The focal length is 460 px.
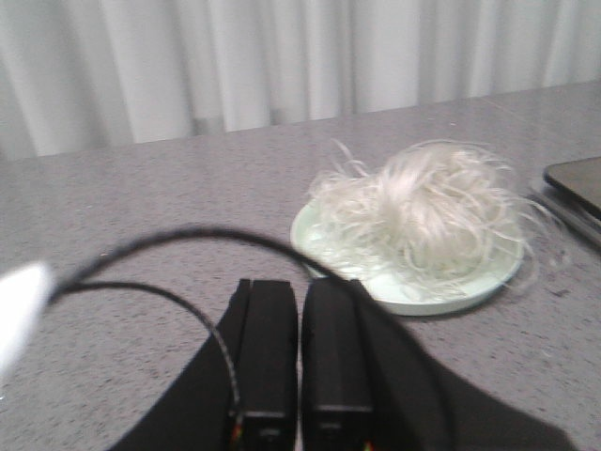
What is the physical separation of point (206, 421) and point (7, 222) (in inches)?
20.89

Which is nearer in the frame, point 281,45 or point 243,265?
point 243,265

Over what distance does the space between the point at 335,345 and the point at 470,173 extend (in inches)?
11.51

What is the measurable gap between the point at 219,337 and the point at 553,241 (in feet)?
1.294

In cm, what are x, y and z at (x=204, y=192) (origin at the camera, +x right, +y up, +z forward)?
(-11.2, 1.4, 53.1)

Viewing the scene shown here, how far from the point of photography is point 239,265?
0.402m

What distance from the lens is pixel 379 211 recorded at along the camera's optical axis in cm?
36.4

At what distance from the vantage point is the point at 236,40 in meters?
0.641

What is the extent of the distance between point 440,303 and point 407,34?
482 mm

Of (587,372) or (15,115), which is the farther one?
(15,115)

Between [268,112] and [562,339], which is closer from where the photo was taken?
[562,339]

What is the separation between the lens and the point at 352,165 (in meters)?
0.570

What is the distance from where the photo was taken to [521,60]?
2.492 ft

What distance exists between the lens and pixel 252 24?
2.125 feet

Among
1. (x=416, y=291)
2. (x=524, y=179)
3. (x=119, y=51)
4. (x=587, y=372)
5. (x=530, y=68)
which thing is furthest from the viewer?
(x=530, y=68)

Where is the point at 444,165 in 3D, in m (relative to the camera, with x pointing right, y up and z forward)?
(0.111, 0.030, 0.357)

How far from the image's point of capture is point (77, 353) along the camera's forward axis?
32.5 centimetres

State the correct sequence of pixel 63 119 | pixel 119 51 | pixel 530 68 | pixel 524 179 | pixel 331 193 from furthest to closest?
pixel 530 68
pixel 63 119
pixel 119 51
pixel 524 179
pixel 331 193

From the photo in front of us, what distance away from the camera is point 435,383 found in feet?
0.240

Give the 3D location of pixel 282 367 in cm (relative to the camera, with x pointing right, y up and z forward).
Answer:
(-0.3, -2.9, 8.1)

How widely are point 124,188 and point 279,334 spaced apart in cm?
51.1

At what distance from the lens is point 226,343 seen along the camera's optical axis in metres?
0.084

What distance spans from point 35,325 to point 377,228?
274mm
